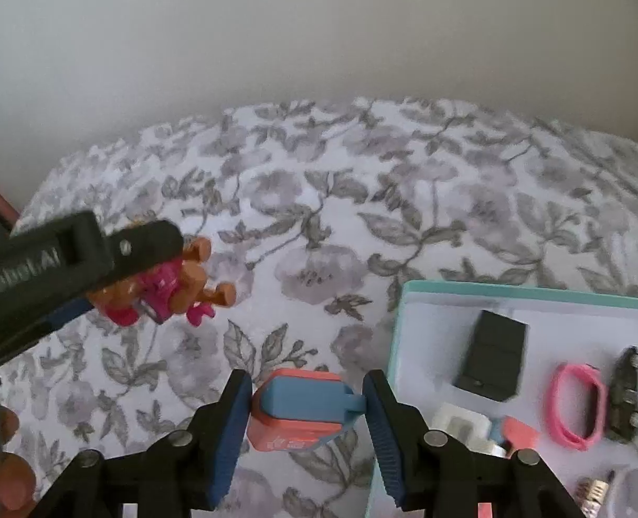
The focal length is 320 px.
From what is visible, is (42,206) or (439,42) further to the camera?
(42,206)

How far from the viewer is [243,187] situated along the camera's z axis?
1.143 feet

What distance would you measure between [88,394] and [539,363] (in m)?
0.411

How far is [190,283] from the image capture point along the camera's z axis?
0.129m

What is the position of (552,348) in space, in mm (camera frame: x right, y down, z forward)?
(179, 62, 192)

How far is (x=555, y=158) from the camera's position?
0.960ft

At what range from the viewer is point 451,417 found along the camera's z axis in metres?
0.162

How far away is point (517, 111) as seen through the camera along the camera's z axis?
0.348 meters

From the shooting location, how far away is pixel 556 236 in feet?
0.795

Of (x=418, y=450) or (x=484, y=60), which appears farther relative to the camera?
(x=484, y=60)

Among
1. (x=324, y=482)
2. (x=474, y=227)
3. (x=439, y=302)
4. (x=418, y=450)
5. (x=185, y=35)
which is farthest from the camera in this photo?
(x=185, y=35)

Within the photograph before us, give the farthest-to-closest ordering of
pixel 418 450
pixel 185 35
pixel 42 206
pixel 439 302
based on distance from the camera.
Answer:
1. pixel 42 206
2. pixel 185 35
3. pixel 439 302
4. pixel 418 450

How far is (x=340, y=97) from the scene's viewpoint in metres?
0.417

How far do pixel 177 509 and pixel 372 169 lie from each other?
12.84 inches

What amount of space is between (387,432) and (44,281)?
0.098 metres

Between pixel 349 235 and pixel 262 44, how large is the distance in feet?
1.113

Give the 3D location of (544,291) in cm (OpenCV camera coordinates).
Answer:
(16.4, 1.9, 19.3)

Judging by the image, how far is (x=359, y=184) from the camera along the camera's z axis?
0.301m

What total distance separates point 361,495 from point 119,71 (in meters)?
0.715

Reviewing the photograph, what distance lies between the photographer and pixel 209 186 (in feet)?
1.210

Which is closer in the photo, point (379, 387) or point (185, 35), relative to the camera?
point (379, 387)

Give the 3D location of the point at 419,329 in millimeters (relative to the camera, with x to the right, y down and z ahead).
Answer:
(74, 50, 225)

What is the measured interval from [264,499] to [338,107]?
44.3 cm
